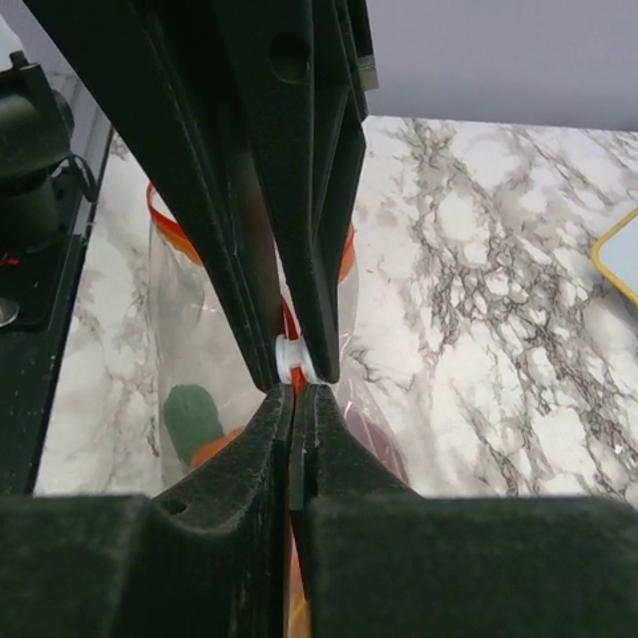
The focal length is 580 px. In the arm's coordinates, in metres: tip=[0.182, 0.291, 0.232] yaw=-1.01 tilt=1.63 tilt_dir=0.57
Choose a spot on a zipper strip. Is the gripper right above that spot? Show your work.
Zipper strip: at (297, 378)
Going straight down, the gripper lands at: (253, 634)
Offset right in the picture ≈ -0.002 m
Offset up in the picture ≈ 0.001 m
Picture right, in the arm's axes = (cos(yaw), sin(yaw)) = (cos(-1.01), sin(-1.01)) = (0.532, -0.847)
Picture up, in the arm's axes = (-sin(yaw), cos(yaw)) = (0.847, 0.532)
Move = offset right × picture right + offset up × picture up = -0.002 × (0.532, -0.847) + 0.001 × (0.847, 0.532) = (0.000, 0.002) m
Target = tip + move = (0.182, 0.291) + (0.000, 0.002) = (0.182, 0.293) m
Length of the move = √(0.000² + 0.002²) = 0.002 m
Lined up (within 0.02 m)? 0.002 < 0.02, so yes
